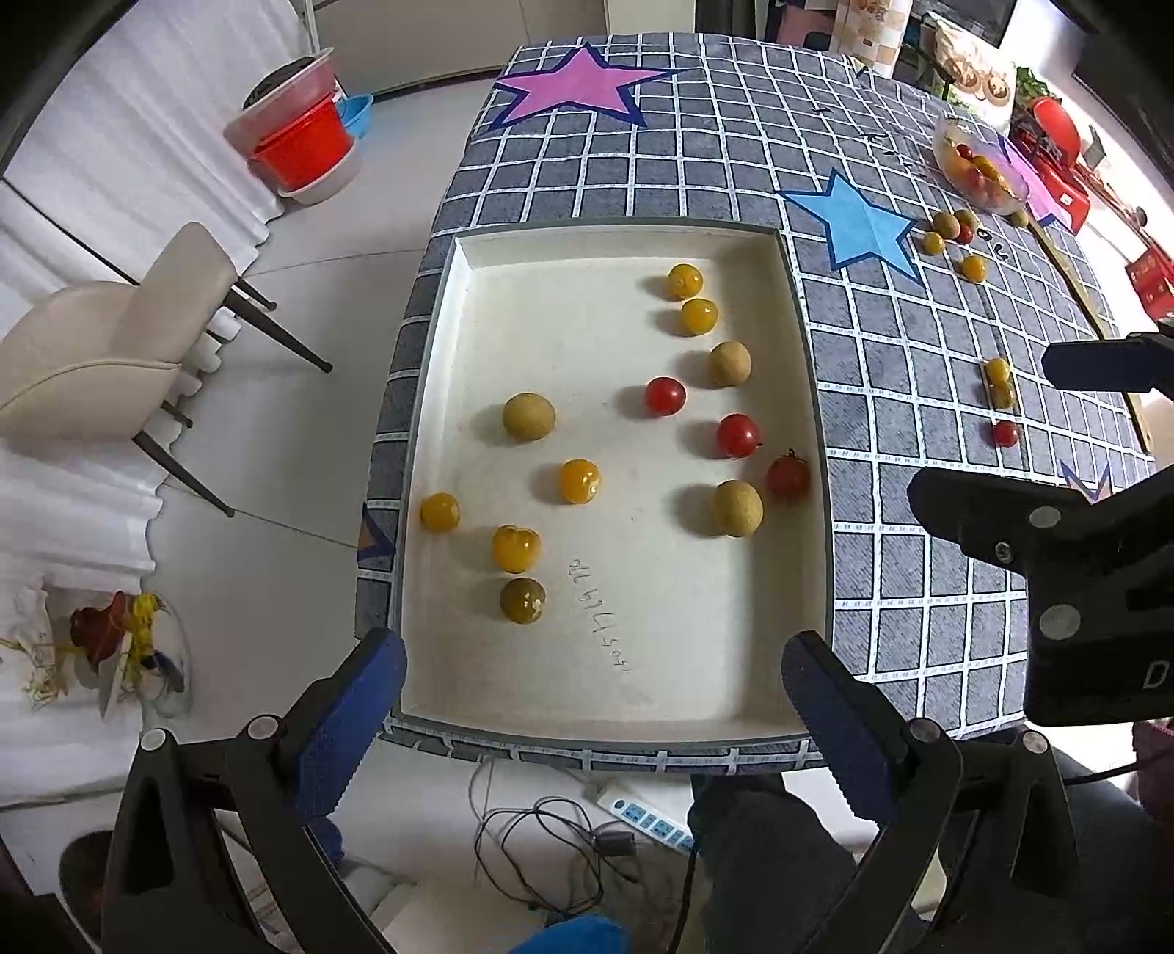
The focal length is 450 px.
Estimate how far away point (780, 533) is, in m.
0.224
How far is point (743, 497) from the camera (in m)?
0.208
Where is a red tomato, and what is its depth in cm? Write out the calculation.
Position in the image: (739, 439)
Opposite edges: (723, 418), (751, 452)
Size in pixels = √((751 - 723)² + (452 - 418)²) = 44 px
Real size ≈ 2.2 cm
Depth = focal length · real size / size in pixels = 450 · 2.2 / 44 = 22.5 cm
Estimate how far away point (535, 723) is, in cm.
21.3
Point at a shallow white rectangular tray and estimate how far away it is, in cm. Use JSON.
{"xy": [658, 637], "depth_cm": 22.0}
